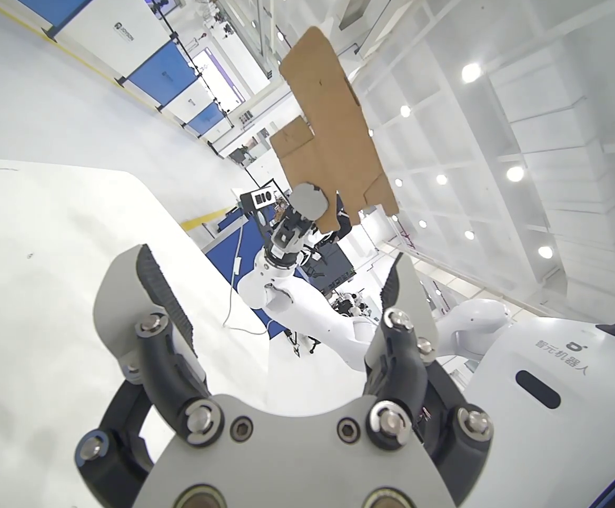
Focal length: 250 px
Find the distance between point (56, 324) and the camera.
About 24.5 cm

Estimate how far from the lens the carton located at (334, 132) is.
About 32.5 cm

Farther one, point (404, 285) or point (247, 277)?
Point (247, 277)

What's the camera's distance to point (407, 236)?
About 667.0 cm

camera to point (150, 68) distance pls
About 337.3 cm

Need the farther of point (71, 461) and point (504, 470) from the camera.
Point (504, 470)

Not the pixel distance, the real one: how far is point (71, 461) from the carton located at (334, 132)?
About 43.6 cm

